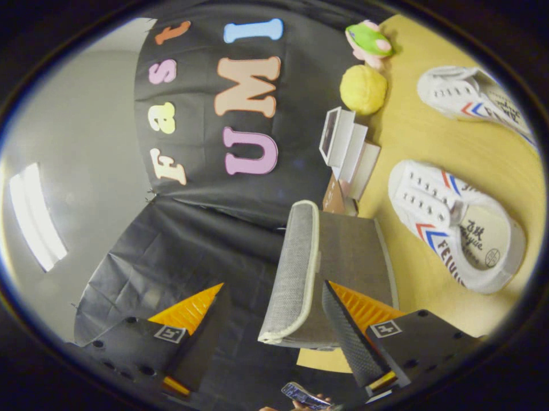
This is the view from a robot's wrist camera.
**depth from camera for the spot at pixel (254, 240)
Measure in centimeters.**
116.1 cm or so.

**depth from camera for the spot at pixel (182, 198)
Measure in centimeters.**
135.8 cm or so.

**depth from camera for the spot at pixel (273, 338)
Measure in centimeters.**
14.6 cm or so.

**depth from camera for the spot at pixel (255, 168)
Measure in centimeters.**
111.5 cm or so.

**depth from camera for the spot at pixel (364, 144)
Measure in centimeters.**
40.6 cm or so.

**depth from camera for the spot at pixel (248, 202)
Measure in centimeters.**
128.4 cm or so.

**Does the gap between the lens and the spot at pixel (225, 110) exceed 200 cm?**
nope

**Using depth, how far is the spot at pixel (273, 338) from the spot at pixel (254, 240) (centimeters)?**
102.6 cm or so.

